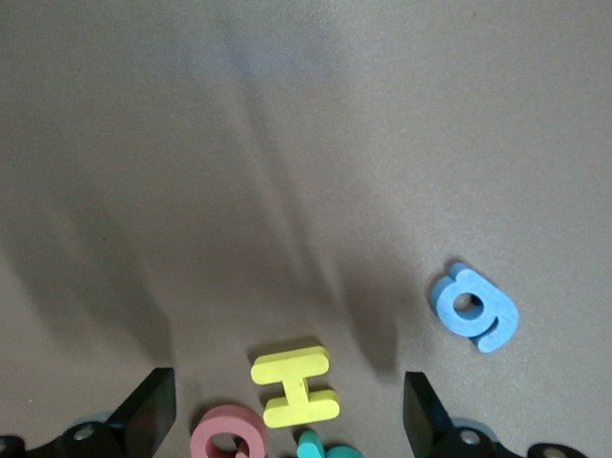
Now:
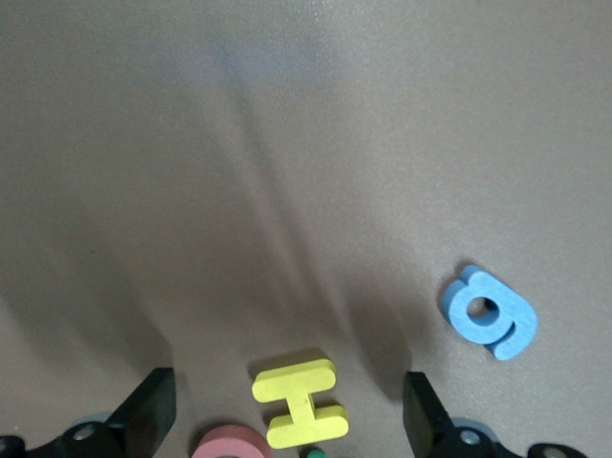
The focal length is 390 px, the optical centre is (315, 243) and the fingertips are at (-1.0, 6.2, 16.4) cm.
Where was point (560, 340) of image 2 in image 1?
[540, 335]
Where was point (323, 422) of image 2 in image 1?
[316, 404]
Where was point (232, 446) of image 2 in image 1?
[230, 424]
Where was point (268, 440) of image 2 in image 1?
[264, 420]
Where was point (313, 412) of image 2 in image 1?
[307, 395]
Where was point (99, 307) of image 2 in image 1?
[110, 290]
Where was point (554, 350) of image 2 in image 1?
[534, 344]
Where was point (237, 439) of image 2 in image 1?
[235, 418]
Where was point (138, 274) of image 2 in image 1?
[148, 261]
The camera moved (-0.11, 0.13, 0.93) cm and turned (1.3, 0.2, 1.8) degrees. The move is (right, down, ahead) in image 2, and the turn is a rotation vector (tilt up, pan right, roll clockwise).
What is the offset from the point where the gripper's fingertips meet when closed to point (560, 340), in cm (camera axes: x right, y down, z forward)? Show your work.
Same point in image 1: (540, 335)
Lens distortion: small
Corrected for the turn = (540, 335) rotated by (-1.3, -0.2, -1.8) degrees = (542, 337)
Shift in x = 542 − 560 = -18 px
Pixels from centre = 542 − 315 = 227 px
Depth = (focal length × move right − pixels from centre × move ahead) / shift = (390 × (-0.11) − 227 × 0.93) / (-18) = (-42.9 − 211.11) / (-18) = -254.01 / (-18) = 14.1 cm
Right of the camera = (x − centre x) × depth / focal length = (560 − 315) × 14.1 / 390 = 8.9 cm
Down from the camera = (y − centre y) × depth / focal length = (340 − 243) × 14.1 / 390 = 3.5 cm
From the fingertips = (right, down, depth) − fingertips = (8.9, 3.5, 14.1) − (-1.0, 6.2, 16.4) = (9.9, -2.7, -2.3) cm
Is that point where the fingertips would close? no
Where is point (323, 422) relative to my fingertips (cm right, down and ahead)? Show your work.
Same point in image 1: (316, 404)
Lens distortion: small
Corrected for the turn = (316, 404) rotated by (-1.3, -0.2, -1.8) degrees = (320, 414)
Shift in y = 414 − 422 = -8 px, too small to triangulate
Depth ≈ 14.6 cm
Right of the camera = (x − centre x) × depth / focal length = (323 − 315) × 14.6 / 390 = 0.3 cm
Down from the camera = (y − centre y) × depth / focal length = (422 − 243) × 14.6 / 390 = 6.7 cm
From the fingertips = (right, down, depth) − fingertips = (0.3, 6.7, 14.6) − (-1.0, 6.2, 16.4) = (1.3, 0.5, -1.8) cm
Is that point where the fingertips would close? yes
